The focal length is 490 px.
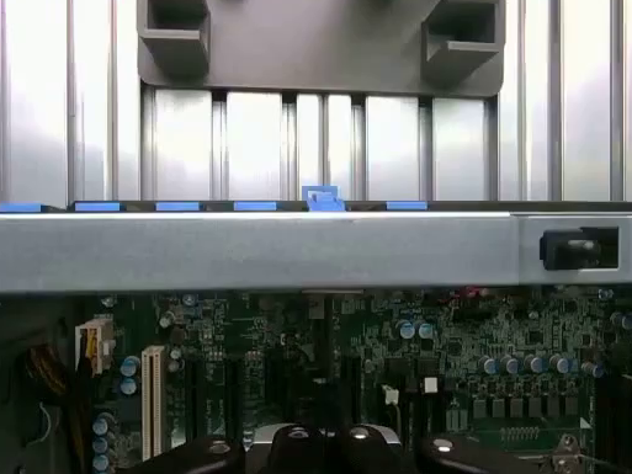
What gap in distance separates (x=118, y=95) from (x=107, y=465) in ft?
0.652

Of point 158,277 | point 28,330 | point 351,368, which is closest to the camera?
point 158,277

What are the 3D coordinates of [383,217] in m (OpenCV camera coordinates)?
(0.015, -0.004, 0.110)

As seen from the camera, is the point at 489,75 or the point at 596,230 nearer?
the point at 596,230

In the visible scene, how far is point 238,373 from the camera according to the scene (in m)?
0.251

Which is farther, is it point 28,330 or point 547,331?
point 547,331

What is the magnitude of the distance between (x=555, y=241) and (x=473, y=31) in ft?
0.619

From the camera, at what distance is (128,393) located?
0.791 feet

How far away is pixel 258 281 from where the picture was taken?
0.107m

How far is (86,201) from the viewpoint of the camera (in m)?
0.254

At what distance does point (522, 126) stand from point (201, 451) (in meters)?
0.268

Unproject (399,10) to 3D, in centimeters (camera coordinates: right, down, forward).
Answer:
(4.8, -13.1, 28.3)

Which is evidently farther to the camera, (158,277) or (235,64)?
(235,64)

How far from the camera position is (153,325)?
0.250 m

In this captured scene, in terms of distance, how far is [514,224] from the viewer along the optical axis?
113mm

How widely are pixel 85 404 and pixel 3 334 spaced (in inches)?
2.88

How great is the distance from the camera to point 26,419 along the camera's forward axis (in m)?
0.194

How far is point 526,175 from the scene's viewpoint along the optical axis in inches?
11.49

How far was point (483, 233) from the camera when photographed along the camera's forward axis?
4.43 inches

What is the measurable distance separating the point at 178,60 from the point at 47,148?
0.291ft

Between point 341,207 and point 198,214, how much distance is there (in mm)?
48

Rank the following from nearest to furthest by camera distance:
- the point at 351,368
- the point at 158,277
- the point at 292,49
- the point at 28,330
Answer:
the point at 158,277, the point at 28,330, the point at 351,368, the point at 292,49

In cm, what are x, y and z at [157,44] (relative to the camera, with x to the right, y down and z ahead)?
(-7.8, -9.5, 23.7)
